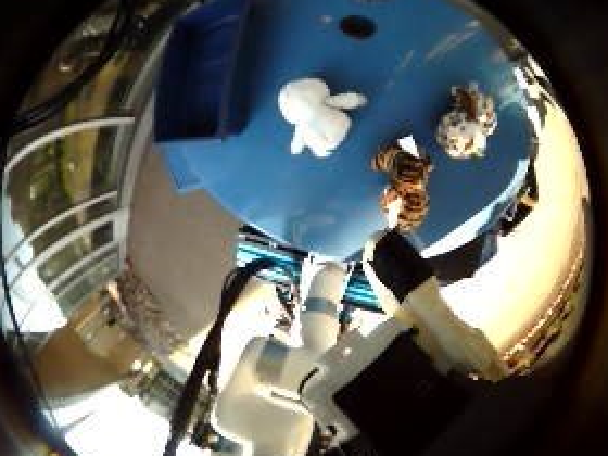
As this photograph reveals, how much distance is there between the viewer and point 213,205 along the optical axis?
1.362 metres

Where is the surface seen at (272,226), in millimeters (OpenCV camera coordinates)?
(-79, -3, 413)

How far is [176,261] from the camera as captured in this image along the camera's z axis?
1858 millimetres

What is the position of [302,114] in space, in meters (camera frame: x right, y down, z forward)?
(0.001, -0.184, 0.237)

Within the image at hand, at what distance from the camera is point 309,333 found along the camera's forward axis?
29.0cm

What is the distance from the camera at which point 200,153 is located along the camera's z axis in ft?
1.233

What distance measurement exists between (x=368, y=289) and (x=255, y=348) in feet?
1.205

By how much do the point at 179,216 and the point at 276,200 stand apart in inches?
68.51

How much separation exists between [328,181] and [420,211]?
184 millimetres

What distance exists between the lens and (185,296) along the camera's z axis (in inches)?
84.96

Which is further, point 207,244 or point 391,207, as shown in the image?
point 207,244

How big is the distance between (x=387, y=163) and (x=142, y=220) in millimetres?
2953

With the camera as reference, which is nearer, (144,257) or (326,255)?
(326,255)

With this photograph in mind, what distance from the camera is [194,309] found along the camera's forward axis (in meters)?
2.250

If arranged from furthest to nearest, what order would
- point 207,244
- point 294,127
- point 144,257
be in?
point 144,257 → point 207,244 → point 294,127

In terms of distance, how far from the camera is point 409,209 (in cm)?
25.3

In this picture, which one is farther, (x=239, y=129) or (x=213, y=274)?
(x=213, y=274)

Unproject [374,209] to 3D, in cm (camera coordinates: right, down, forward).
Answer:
(15.0, -4.0, 34.0)

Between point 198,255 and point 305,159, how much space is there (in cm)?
185.9

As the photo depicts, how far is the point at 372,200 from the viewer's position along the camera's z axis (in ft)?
1.095

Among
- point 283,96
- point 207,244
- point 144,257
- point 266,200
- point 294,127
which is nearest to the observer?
point 283,96

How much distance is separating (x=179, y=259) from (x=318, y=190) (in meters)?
2.292

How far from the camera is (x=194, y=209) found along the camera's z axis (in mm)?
1440
